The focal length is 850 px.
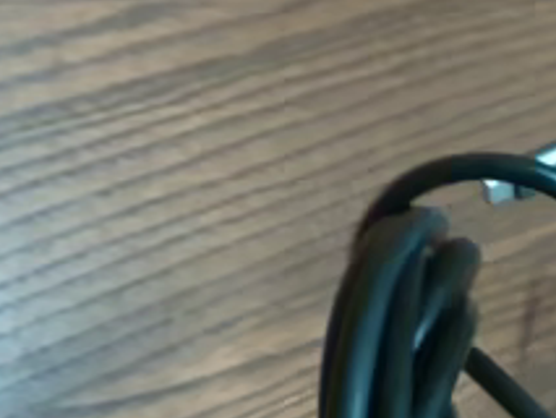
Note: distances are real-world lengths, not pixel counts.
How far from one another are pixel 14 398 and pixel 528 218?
0.774 ft

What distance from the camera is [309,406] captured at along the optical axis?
280mm

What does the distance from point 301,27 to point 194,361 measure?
5.68 inches

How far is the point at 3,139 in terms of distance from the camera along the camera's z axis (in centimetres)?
25.8

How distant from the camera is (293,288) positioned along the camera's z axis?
0.962ft

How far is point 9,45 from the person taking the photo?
26.9 cm

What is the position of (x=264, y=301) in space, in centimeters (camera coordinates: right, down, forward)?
(-0.3, 3.1, 28.5)

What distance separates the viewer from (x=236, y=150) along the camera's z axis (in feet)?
0.987

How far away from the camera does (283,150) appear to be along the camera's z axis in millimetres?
313

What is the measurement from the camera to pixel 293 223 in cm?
30.3

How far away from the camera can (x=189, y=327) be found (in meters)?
0.267

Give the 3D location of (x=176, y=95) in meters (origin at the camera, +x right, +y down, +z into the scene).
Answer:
(-0.033, -0.038, 0.295)

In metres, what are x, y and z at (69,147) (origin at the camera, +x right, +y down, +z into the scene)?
(-0.063, -0.018, 0.268)

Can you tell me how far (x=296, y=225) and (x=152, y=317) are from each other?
0.218ft

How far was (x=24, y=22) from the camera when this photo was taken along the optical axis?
0.902 ft

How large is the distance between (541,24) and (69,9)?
256 mm
